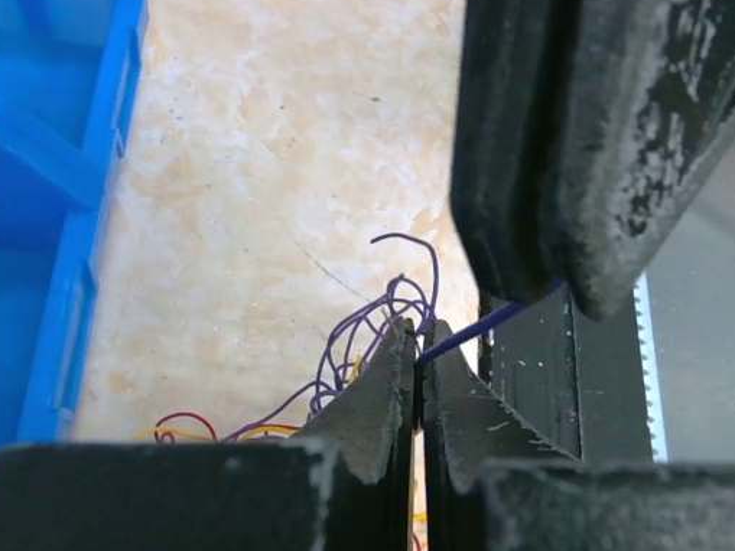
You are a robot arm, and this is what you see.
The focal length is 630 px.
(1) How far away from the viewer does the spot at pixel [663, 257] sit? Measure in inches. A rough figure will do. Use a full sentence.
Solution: The spot at pixel [663, 257] has a depth from the camera of 19 in.
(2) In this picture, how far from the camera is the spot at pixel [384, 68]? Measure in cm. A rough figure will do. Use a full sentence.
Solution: The z-distance from the camera to the spot at pixel [384, 68] is 48 cm.
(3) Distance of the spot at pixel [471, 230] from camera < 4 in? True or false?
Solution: true
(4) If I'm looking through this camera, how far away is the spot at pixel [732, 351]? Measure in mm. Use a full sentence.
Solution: The spot at pixel [732, 351] is at a depth of 451 mm.
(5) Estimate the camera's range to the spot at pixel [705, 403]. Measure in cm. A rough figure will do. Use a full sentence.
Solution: The spot at pixel [705, 403] has a depth from the camera of 43 cm.
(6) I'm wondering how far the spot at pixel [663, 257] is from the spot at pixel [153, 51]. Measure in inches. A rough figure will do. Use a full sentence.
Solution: Measured in 3D, the distance from the spot at pixel [153, 51] to the spot at pixel [663, 257] is 16 in.
